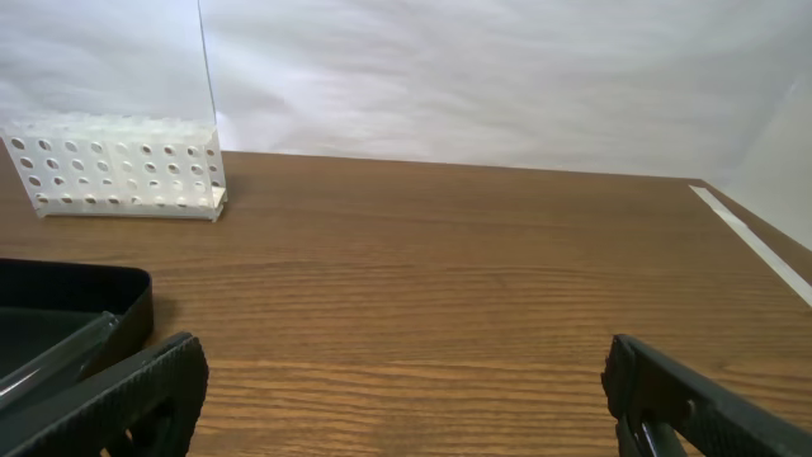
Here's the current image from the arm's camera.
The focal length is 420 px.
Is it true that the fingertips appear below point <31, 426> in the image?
No
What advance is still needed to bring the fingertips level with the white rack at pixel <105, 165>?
312 millimetres
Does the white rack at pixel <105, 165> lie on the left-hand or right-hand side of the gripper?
Left
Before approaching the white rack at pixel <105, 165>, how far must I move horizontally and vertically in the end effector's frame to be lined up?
Left by 301 millimetres, down by 62 millimetres
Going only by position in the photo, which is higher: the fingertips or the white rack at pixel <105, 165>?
The white rack at pixel <105, 165>
